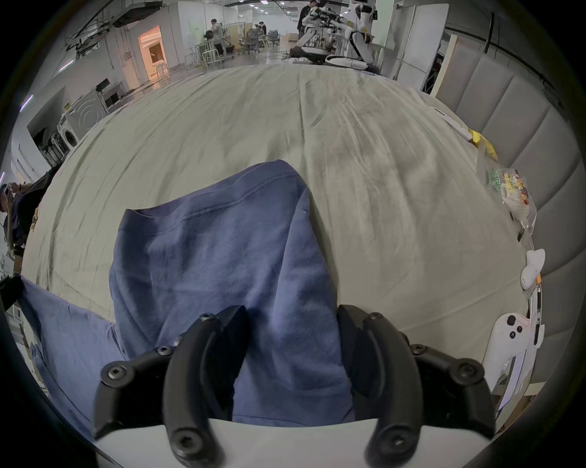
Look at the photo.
Give the 3D distance separating the point at [243, 123] and the point at [292, 281]. Around 0.206 m, point to point.
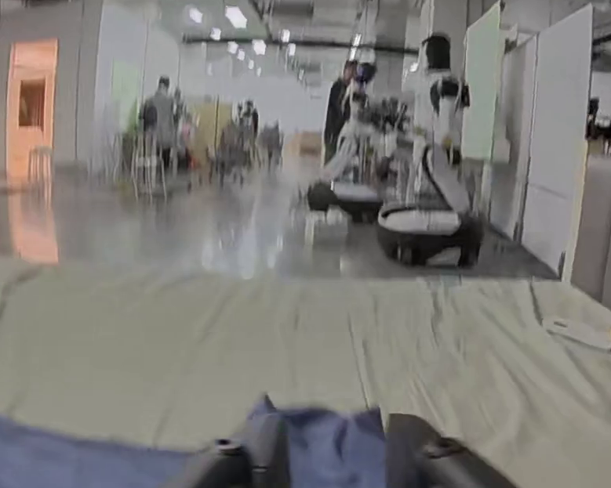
Give the 3D distance separating the point at [280, 206] and the point at [463, 265]. Around 2.524 m, point to point.
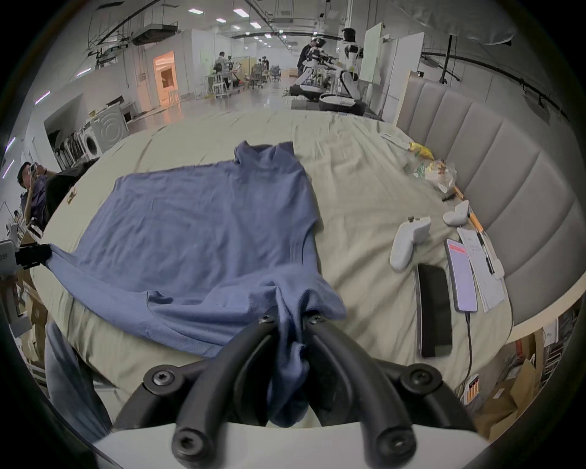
Give the 3D distance separating the point at [398, 311] and the point at [392, 297]. Around 0.025 m, point to point.
